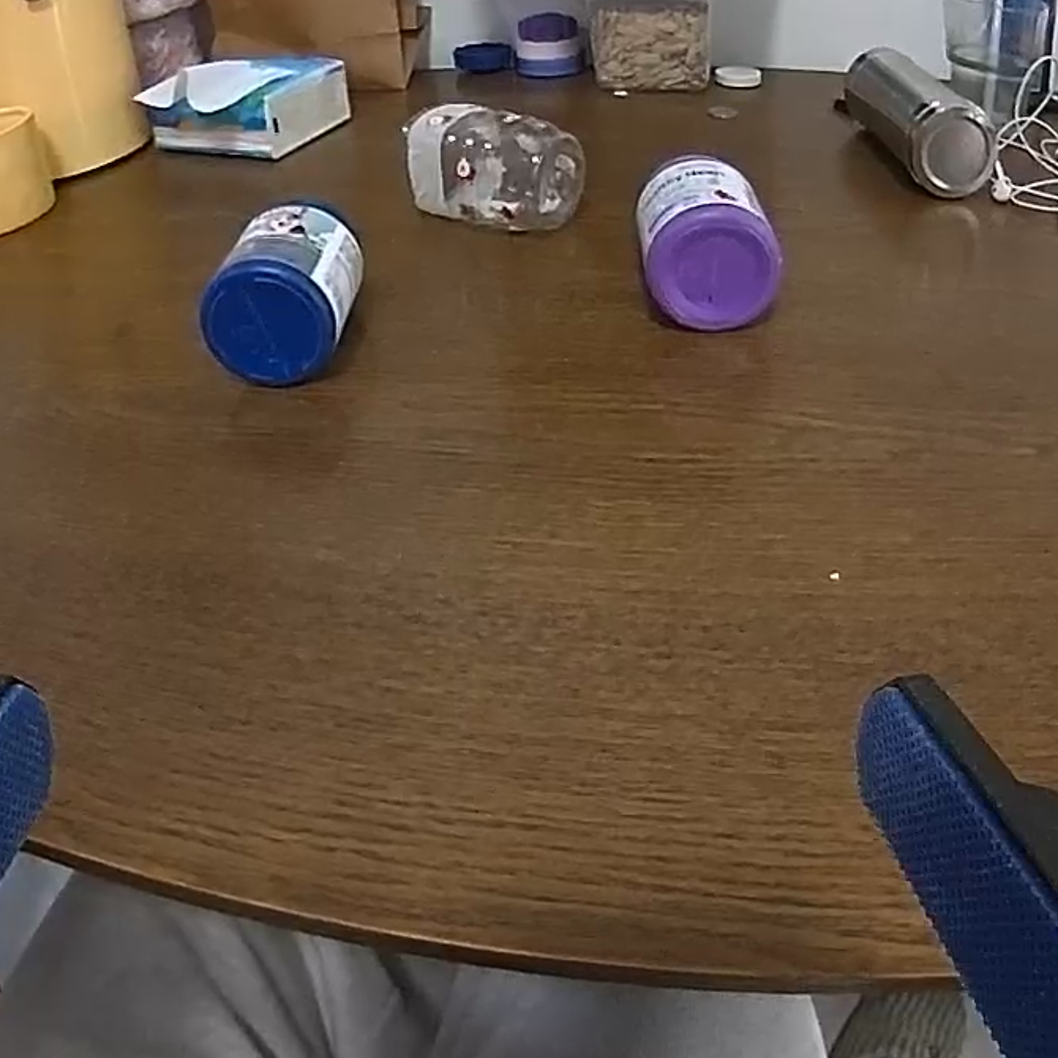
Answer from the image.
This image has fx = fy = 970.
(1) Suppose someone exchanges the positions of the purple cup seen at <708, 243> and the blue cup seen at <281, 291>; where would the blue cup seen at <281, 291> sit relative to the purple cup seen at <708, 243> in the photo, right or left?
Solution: Right
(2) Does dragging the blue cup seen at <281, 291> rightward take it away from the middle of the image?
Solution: No
